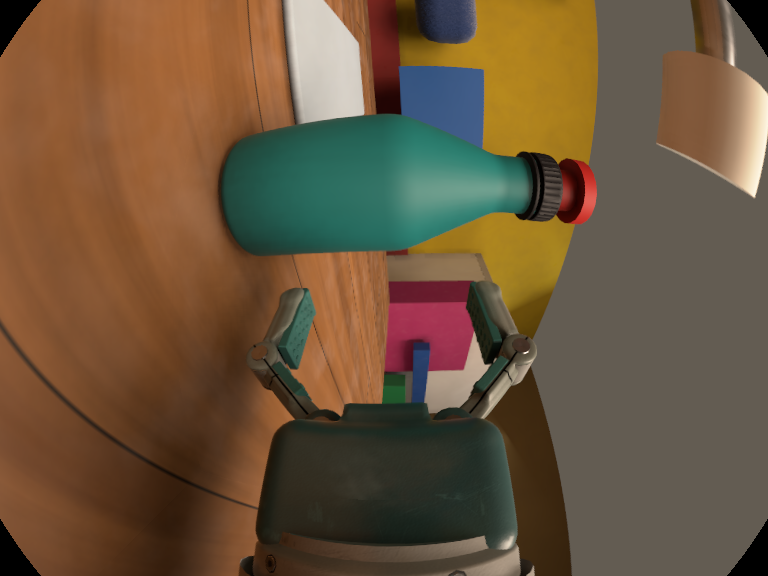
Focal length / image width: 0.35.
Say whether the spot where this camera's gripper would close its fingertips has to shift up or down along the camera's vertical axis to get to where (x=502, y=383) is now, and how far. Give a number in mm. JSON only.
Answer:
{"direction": "down", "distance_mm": 26}

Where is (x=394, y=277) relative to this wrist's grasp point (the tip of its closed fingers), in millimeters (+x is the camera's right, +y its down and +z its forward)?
(64, -70, 1588)

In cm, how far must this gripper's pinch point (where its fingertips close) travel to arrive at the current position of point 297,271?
8.4

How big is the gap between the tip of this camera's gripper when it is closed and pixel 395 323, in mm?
1144

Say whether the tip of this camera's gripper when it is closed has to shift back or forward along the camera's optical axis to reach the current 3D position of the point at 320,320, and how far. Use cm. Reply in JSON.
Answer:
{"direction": "forward", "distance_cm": 10.3}

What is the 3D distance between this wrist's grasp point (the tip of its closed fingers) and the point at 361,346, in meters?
0.316

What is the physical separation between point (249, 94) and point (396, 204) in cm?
9.8

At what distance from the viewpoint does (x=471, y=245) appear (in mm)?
1845

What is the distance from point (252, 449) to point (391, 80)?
5.375ft

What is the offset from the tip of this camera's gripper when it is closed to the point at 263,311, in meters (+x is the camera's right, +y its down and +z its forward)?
(-0.065, 0.008, 0.009)

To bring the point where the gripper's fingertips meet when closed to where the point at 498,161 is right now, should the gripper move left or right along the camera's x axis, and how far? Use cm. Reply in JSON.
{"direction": "right", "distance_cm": 4.4}

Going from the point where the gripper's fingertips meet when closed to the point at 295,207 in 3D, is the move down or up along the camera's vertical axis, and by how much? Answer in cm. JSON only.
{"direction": "up", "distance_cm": 3.2}

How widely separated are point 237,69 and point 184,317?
4.37 inches

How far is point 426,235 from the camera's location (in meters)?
0.103

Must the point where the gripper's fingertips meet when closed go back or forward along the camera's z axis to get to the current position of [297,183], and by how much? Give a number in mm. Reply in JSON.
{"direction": "back", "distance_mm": 36}

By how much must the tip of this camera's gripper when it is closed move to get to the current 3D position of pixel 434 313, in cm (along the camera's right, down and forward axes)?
(22.5, 11.1, 107.7)

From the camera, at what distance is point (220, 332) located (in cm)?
9.3

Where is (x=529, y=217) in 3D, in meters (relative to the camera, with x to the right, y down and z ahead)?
(0.063, -0.030, 0.102)

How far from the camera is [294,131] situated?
87 millimetres

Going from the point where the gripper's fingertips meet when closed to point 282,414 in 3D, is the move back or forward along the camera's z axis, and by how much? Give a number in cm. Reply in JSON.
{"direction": "forward", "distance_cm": 2.1}
